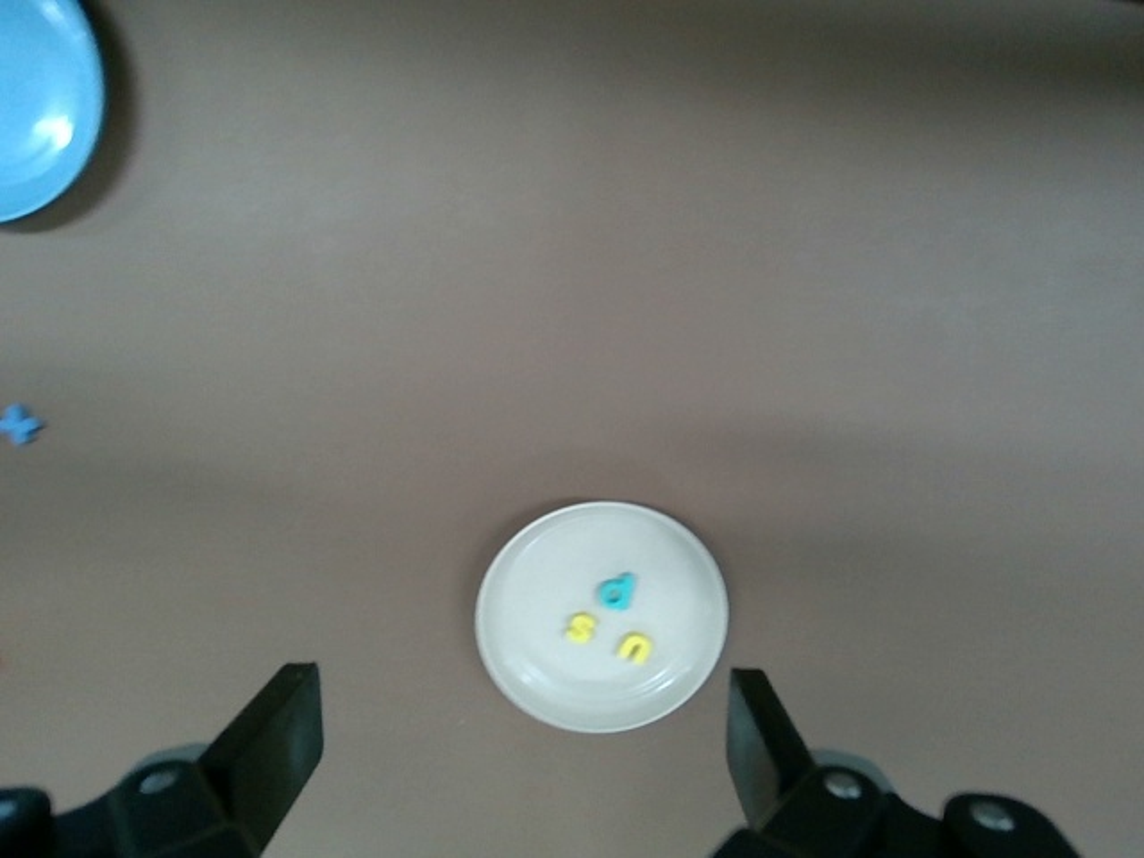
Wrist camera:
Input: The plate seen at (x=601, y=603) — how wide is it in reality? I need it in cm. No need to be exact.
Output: 20 centimetres.
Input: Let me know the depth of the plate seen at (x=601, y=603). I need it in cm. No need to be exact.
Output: 56 centimetres.
